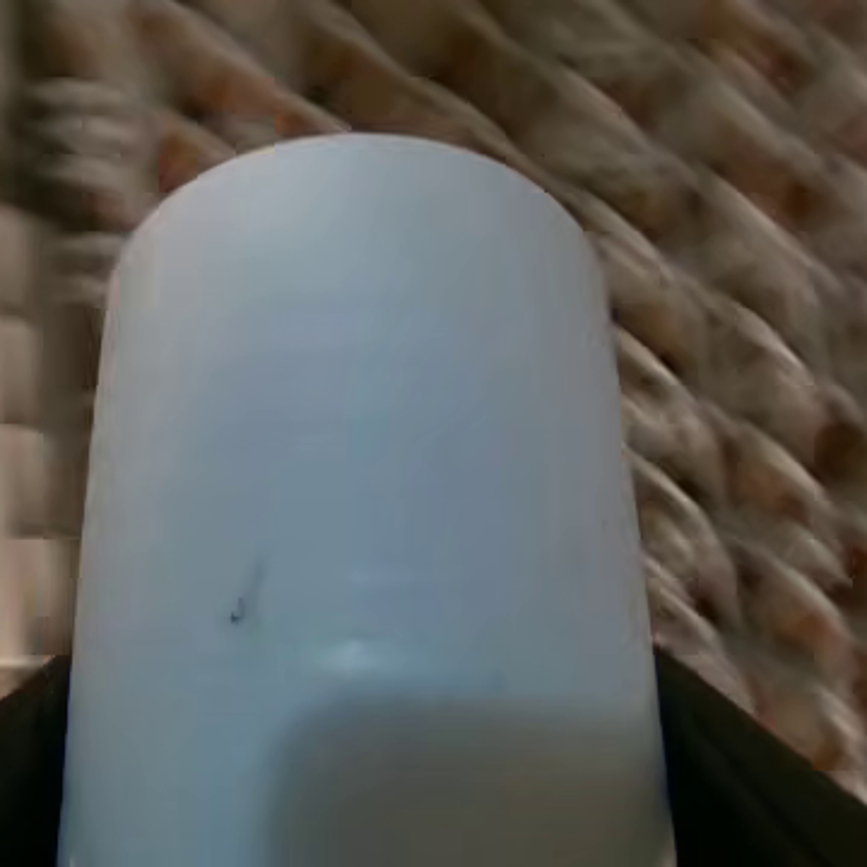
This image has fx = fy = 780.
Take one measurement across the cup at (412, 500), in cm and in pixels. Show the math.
Physical size ≈ 6.1 cm
Edges: (87, 500), (629, 500)
Size in pixels = 629 - 87 = 542 px
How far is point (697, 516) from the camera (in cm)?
32.6
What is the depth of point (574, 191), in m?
0.33
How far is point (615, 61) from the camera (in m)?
0.32
